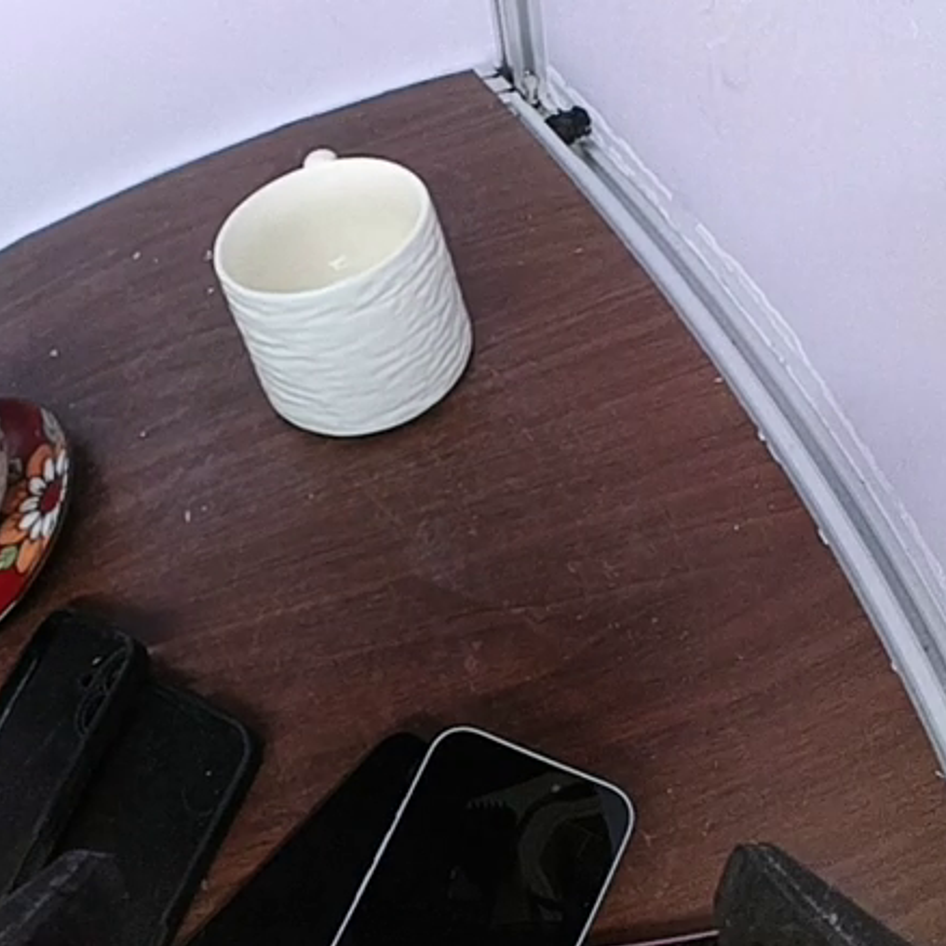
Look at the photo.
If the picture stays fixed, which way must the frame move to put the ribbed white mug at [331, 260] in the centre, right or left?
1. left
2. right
1

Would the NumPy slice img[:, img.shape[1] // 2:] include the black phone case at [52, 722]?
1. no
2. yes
1

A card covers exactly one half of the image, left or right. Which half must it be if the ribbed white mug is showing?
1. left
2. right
2

